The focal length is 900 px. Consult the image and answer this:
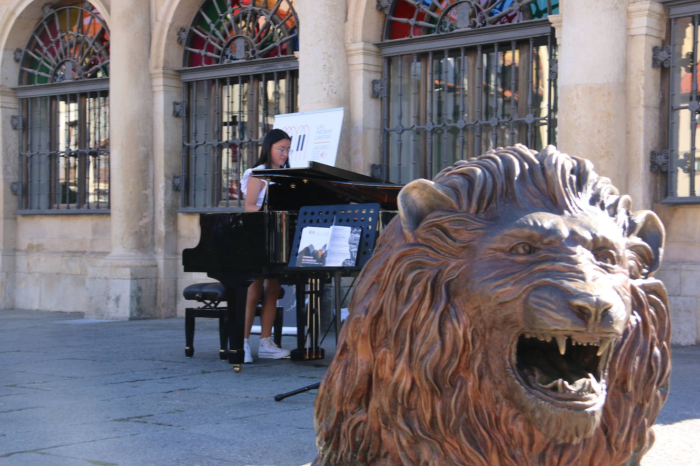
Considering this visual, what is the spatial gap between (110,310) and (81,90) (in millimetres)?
3400

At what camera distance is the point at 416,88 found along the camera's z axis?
9.55 m

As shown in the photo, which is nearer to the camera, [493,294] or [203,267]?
[493,294]

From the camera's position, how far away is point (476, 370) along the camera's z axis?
1.63 m

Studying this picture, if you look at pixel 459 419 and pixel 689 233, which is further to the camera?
pixel 689 233

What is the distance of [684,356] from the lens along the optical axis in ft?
22.7

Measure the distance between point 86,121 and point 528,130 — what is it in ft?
22.6

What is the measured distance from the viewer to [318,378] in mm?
5865

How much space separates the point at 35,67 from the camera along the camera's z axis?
13.5 meters

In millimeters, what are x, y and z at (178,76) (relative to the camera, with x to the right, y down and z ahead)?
(-2193, -2014, 11516)

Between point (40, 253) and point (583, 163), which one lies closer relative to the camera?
point (583, 163)

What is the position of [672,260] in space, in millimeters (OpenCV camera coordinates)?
(2802, 240, 7839)

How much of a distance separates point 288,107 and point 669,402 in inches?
257

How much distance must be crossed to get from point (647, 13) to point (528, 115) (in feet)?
4.83

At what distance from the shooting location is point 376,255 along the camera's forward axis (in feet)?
6.00

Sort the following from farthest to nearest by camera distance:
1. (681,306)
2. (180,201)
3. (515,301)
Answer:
(180,201), (681,306), (515,301)

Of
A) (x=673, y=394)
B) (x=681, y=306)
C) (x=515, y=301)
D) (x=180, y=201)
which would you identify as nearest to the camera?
(x=515, y=301)

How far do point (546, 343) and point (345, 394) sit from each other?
0.43 m

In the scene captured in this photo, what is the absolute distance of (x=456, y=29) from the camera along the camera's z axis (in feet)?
29.9

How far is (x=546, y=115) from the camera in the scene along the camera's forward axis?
8.61 m

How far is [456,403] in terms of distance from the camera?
1.65 metres

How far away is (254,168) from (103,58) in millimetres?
7098

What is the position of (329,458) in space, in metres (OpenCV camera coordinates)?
(-0.04, 0.49, 1.94)
